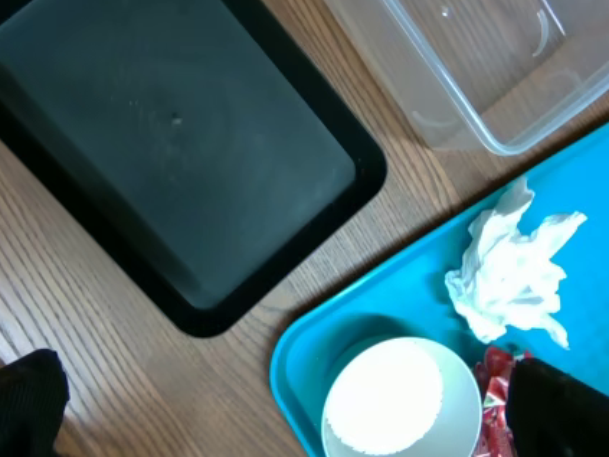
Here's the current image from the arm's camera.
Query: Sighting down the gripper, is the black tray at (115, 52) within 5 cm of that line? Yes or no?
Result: no
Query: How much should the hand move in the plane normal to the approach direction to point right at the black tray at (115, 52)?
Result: left 12.5 cm, then up 2.7 cm
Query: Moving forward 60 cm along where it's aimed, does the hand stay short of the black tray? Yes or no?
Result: no
